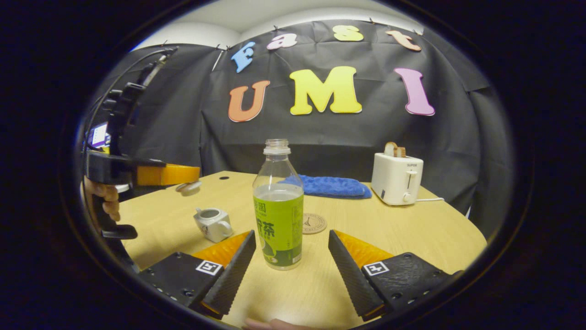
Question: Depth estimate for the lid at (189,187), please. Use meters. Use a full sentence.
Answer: The depth of the lid at (189,187) is 0.183 meters.

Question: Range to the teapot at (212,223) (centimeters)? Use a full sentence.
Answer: The teapot at (212,223) lies at roughly 21.9 centimeters from the camera.

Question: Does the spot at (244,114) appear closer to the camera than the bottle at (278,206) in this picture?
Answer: Nope.

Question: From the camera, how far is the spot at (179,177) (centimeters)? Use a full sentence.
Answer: Along the camera's viewing axis, the spot at (179,177) is 16.2 centimeters out.

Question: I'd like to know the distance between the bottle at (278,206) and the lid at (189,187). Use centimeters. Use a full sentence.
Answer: The segment joining the bottle at (278,206) and the lid at (189,187) has a length of 15.2 centimeters.

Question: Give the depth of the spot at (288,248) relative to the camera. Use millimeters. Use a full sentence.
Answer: Measured from the camera, the spot at (288,248) is 163 millimeters away.

